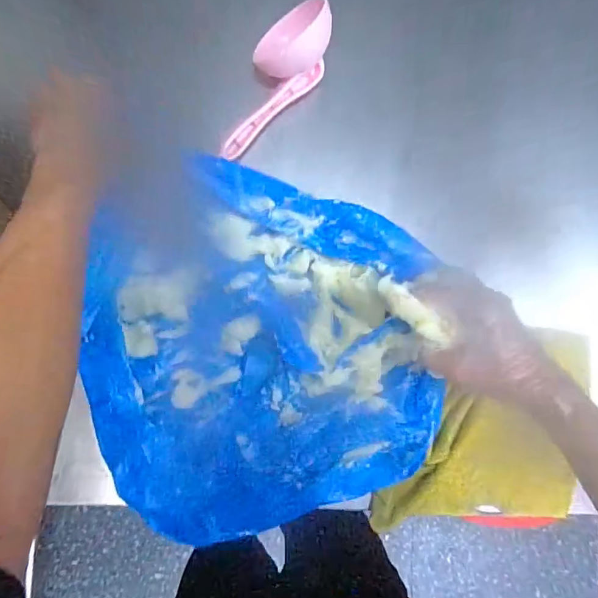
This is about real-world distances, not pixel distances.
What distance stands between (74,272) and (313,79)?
379 mm

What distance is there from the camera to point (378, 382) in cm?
45.9

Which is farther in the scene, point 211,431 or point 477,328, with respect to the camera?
point 211,431

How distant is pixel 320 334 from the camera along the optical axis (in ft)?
1.557

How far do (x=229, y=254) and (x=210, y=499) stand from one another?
0.258 metres

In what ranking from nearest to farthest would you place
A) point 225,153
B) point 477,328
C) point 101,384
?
point 477,328 < point 101,384 < point 225,153

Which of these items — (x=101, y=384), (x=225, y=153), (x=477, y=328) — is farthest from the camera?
(x=225, y=153)

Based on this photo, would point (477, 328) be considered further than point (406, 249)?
No

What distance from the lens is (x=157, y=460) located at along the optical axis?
437 mm

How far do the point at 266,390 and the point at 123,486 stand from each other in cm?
17.2

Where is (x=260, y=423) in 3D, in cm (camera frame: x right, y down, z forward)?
(-4.2, 13.7, 48.1)

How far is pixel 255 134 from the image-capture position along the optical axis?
0.513 metres

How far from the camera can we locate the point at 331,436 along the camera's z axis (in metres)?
0.470

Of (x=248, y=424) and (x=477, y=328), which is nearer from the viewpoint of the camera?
(x=477, y=328)

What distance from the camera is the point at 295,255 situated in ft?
1.608

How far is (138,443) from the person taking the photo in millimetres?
435

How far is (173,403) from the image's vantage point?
449 millimetres

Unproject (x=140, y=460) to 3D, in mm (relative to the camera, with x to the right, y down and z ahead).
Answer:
(-159, 162, 436)

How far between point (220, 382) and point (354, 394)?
5.66 inches

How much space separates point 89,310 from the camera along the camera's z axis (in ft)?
1.479

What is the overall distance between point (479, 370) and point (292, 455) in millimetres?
219

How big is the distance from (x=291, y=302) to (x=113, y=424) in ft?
0.735

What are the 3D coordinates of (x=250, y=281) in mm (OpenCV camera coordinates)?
(-48, -18, 440)
